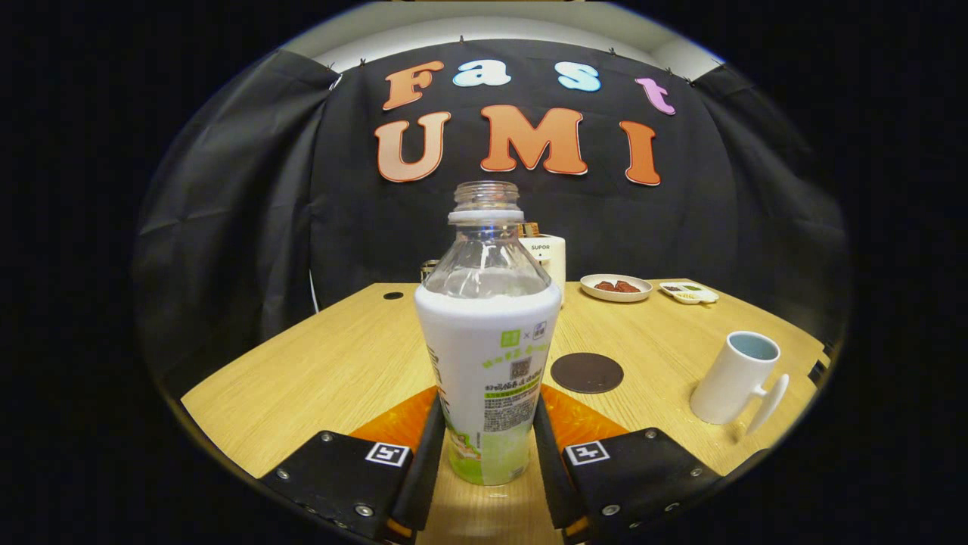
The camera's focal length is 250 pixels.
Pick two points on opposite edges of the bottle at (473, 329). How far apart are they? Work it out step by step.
Real span ≈ 5.0 cm
Edges: (419, 318), (549, 345)
Span in pixels = √((549 − 419)² + (345 − 318)²) = 133 px
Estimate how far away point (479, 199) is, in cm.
9.0
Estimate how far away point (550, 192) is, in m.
0.707
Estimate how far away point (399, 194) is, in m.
0.752
